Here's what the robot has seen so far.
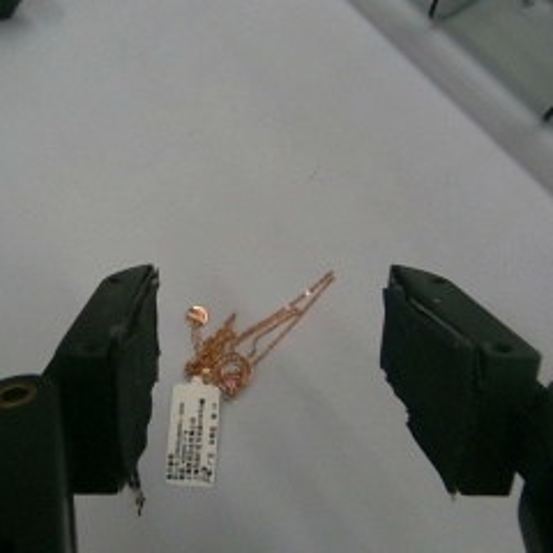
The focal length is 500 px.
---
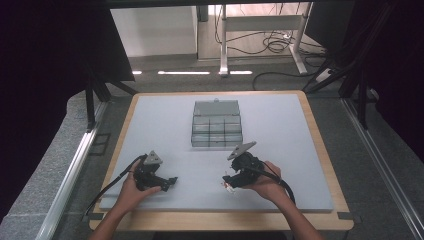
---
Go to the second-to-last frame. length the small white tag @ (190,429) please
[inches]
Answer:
1.3 in
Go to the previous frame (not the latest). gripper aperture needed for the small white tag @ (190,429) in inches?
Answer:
0.6 in
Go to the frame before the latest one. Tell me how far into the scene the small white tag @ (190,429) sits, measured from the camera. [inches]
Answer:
6.2 in
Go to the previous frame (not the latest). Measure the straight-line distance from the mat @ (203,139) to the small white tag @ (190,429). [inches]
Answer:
4.2 in
